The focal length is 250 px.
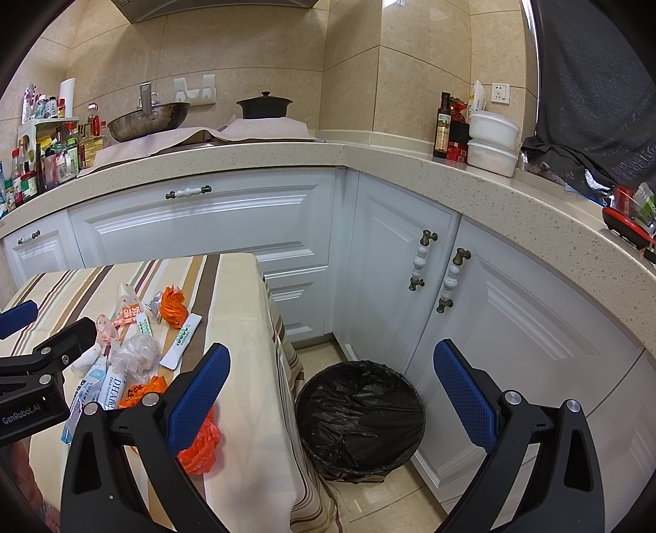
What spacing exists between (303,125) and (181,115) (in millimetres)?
425

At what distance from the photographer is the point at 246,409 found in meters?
0.22

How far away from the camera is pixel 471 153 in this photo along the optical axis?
0.65m

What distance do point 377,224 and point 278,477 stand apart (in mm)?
526

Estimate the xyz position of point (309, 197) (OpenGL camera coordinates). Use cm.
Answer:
(-5.8, 21.3, -66.3)

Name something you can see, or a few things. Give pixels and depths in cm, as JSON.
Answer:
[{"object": "bin", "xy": [361, 414], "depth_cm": 50.6}]

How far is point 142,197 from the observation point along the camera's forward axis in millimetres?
468

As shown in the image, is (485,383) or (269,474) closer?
(485,383)

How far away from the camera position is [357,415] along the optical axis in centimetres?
50.5

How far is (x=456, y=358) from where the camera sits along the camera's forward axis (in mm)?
90

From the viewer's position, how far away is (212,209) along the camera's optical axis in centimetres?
57.2

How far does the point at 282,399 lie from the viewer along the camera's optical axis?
26.7 cm

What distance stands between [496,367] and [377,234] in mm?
389

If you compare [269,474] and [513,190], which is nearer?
[269,474]

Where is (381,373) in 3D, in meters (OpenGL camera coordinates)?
(0.117, -0.229, -0.549)

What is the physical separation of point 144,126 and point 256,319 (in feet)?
2.33

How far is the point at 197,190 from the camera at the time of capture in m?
0.51

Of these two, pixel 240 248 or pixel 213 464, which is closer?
pixel 213 464
